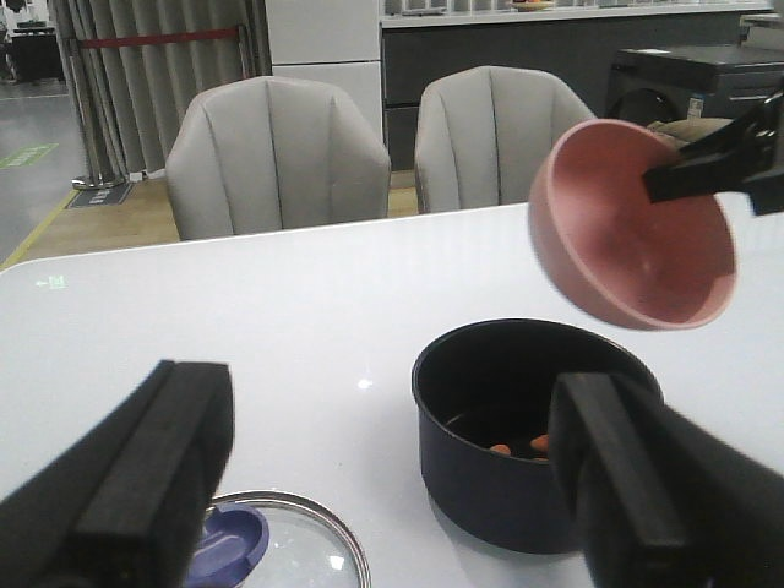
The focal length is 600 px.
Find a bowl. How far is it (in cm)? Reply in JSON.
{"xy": [641, 263], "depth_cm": 38.0}
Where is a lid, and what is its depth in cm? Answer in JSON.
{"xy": [311, 550], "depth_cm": 40.7}
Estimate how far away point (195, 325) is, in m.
0.689
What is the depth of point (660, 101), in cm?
211.7
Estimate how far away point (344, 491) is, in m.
0.453
